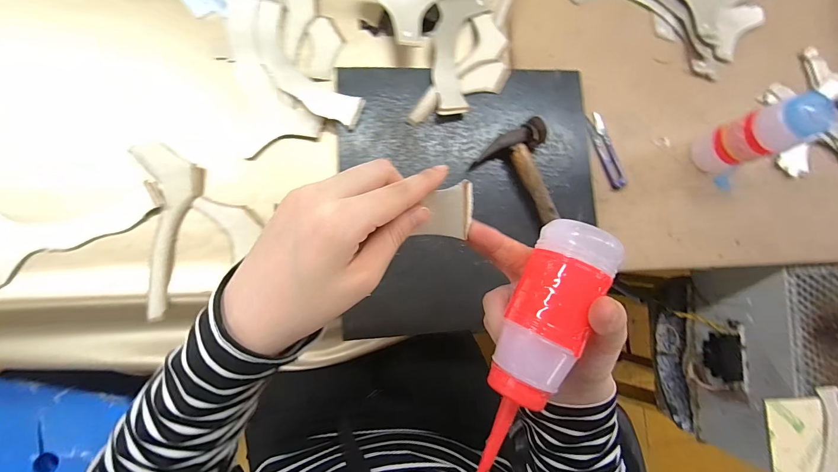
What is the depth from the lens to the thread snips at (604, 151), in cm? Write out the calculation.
Opposite edges: (590, 115), (621, 189)
Physical size across the view ≈ 10.2 cm
Size in pixels = √((621 - 590)² + (189 - 115)²) = 80 px
Focal length ≈ 370 px
Depth = focal length · physical size / size in pixels = 370 · 10.2 / 80 = 47.2 cm
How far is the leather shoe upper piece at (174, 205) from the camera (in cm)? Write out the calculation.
Opposite edges: (147, 142), (163, 317)
Physical size across the view ≈ 18.7 cm
Size in pixels = √((163 - 147)² + (317 - 142)²) = 176 px
Depth = focal length · physical size / size in pixels = 370 · 18.7 / 176 = 39.3 cm
